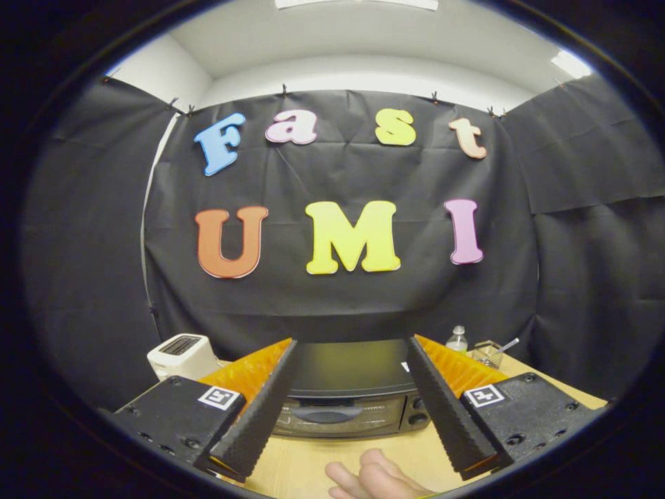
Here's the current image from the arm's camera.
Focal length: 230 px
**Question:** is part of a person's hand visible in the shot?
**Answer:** yes, some fingers at the bottom

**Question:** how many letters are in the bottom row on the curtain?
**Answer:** three letters

**Question:** The bottle at pixel (456,339) — depth?
**Answer:** 18.5 inches

**Question:** ok so the surface at (363,307) and the toaster oven at pixel (348,398), which one is further away from the camera in this shot
**Answer:** the surface at (363,307)

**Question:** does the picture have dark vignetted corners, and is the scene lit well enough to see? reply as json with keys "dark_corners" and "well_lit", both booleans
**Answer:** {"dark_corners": true, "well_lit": true}

